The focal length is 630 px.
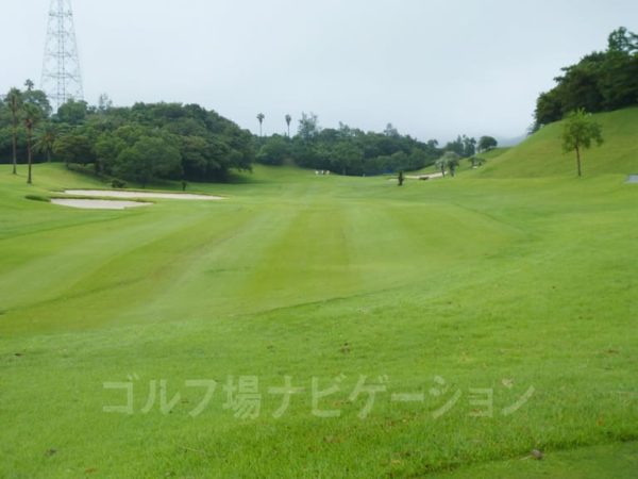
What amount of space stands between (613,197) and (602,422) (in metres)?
36.8

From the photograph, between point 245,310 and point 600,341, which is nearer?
point 600,341

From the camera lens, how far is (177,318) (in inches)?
446

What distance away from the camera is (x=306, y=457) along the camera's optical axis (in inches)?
192

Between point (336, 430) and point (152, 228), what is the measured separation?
20.8m

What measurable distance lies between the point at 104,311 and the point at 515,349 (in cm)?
790

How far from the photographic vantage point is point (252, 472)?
4703 mm

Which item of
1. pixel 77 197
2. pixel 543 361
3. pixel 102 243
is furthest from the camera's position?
pixel 77 197

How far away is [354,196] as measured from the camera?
67.8m

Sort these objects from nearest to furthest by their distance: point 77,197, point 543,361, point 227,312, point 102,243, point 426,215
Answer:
point 543,361
point 227,312
point 102,243
point 426,215
point 77,197

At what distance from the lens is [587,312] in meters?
9.86

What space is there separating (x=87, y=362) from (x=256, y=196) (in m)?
63.2

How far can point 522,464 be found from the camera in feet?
15.0

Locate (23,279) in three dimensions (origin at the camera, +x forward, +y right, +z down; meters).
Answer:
(15.43, -7.26, 0.98)

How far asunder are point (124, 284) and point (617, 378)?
11155mm

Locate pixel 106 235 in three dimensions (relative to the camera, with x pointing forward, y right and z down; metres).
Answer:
(22.89, -7.74, -0.14)

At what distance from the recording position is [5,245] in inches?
813

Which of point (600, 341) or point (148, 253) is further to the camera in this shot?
point (148, 253)

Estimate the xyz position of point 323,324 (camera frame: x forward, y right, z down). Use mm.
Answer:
(10148, 77, 1367)

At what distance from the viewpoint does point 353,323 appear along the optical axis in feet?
33.1

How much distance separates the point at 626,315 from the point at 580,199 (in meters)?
32.8

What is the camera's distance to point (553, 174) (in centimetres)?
6906

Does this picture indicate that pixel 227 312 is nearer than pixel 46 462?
No
